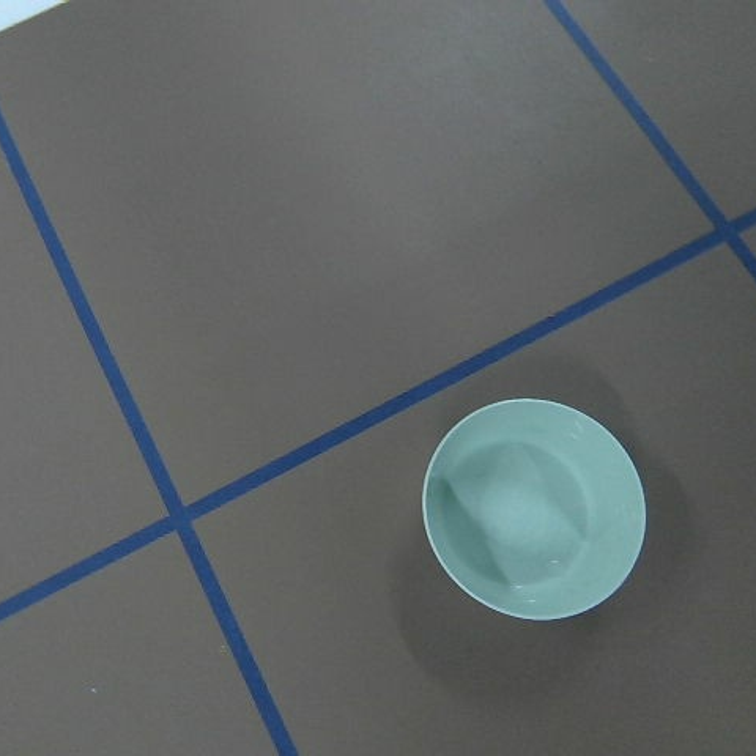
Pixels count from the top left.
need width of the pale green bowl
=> 12.2 centimetres.
